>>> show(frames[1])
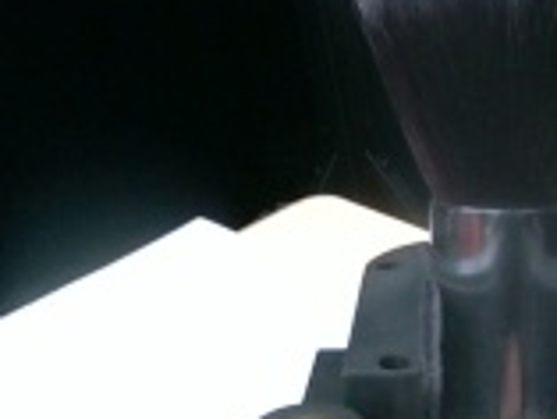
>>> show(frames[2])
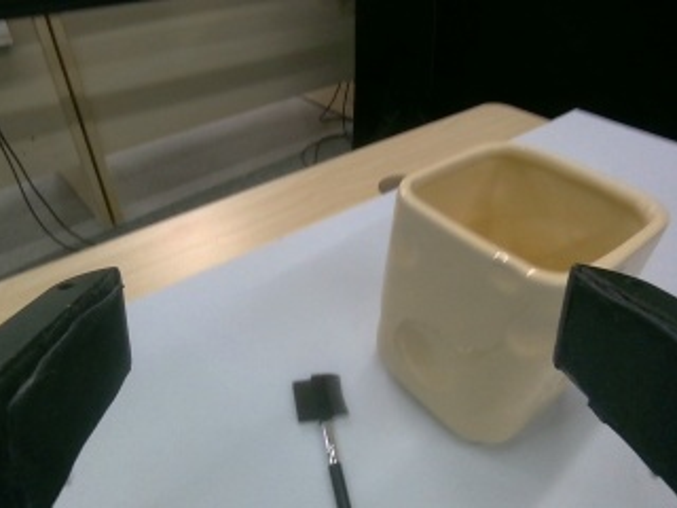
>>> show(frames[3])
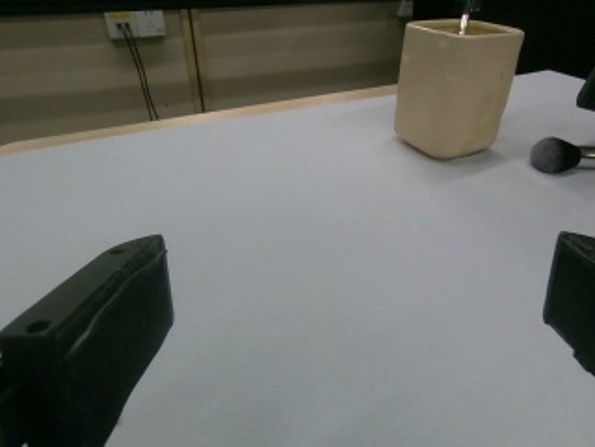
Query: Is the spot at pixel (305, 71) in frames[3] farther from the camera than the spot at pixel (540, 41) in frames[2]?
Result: Yes.
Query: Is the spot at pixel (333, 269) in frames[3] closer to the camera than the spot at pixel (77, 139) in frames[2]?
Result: Yes.
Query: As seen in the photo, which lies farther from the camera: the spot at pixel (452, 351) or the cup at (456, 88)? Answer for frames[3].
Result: cup at (456, 88)
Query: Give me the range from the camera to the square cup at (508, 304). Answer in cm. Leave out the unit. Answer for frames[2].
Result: 16.0
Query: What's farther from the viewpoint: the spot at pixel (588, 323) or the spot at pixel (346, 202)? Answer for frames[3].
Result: spot at pixel (346, 202)
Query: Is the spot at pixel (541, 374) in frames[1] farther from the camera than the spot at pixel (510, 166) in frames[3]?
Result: No.
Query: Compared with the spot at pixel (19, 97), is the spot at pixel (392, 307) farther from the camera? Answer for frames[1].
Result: No.
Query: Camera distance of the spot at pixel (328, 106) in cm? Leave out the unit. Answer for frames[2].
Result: 214.0
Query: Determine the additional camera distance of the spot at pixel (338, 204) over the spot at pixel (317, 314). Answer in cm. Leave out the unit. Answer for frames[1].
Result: 16.2
